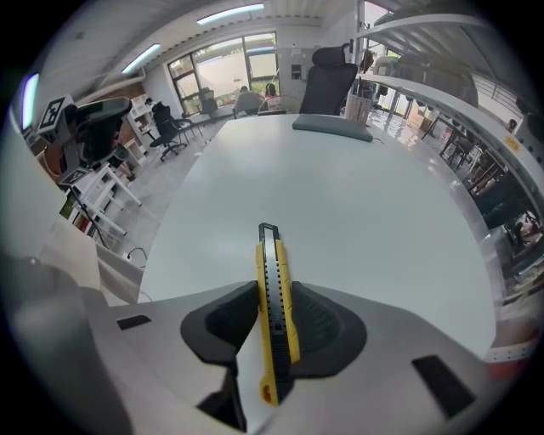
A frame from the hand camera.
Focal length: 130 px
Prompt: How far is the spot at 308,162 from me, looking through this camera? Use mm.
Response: The camera is separated from the spot at 308,162 by 224 mm.

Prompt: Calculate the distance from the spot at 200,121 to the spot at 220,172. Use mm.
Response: Straight-line distance, the spot at 200,121 to the spot at 220,172: 5830 mm.

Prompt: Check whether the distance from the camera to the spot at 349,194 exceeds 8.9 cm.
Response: yes

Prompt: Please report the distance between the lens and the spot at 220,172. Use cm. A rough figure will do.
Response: The distance from the camera to the spot at 220,172 is 23 cm.

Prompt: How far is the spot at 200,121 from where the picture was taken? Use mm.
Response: The spot at 200,121 is at a depth of 3831 mm.

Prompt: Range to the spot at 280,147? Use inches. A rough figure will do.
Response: The spot at 280,147 has a depth from the camera of 10 in.

